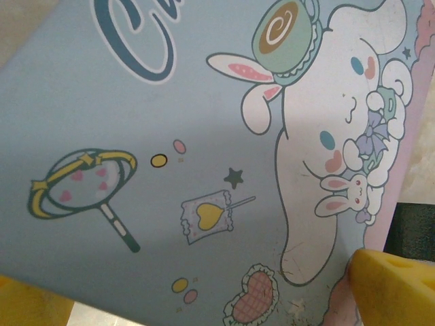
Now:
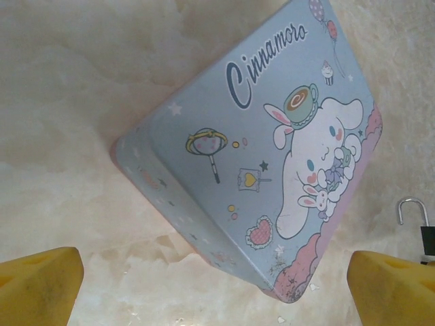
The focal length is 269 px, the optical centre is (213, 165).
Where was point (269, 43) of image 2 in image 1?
out of view
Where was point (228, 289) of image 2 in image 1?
hidden
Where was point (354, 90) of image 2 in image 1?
out of view
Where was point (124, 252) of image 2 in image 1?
out of view
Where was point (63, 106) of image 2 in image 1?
out of view
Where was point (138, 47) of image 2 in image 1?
out of view
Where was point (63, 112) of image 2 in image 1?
out of view
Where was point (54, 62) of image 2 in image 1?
out of view
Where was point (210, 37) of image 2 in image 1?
out of view
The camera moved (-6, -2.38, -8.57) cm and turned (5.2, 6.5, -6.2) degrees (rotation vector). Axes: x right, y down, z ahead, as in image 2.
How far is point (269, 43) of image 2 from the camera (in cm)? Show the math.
Match in image 1: out of view, so can't triangulate
Depth by eye ≈ 14.9 cm
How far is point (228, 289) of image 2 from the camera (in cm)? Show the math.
Match in image 1: hidden, so can't triangulate
Depth by eye ≈ 21.2 cm
